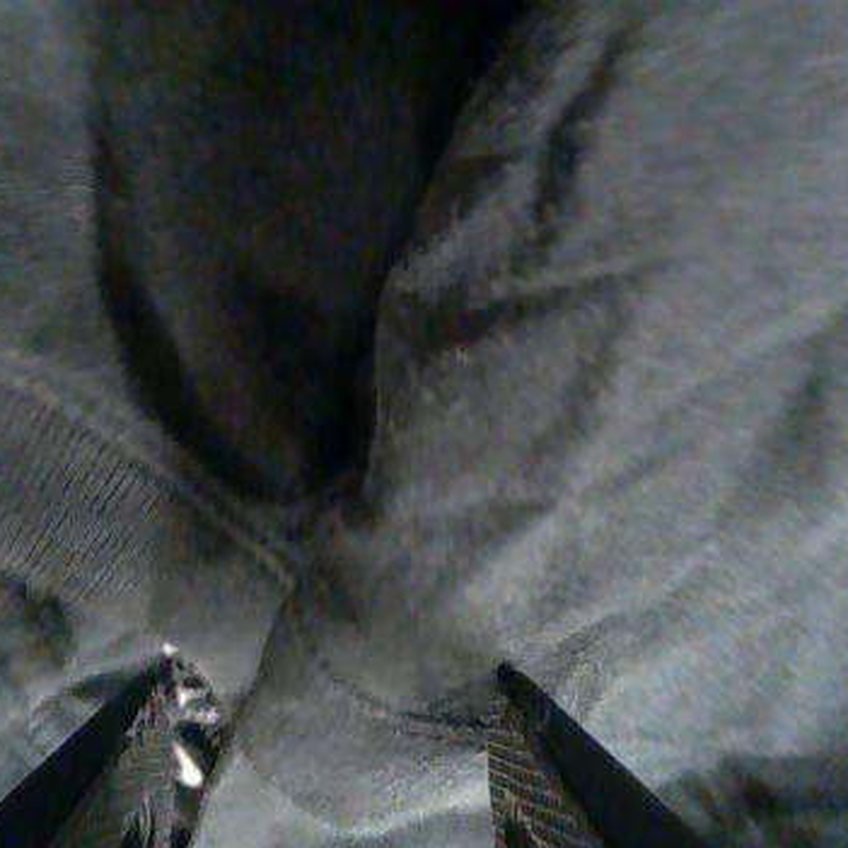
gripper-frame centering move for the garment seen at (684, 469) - right: 4.6 cm, up: 2.3 cm
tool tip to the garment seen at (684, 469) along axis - 1.9 cm
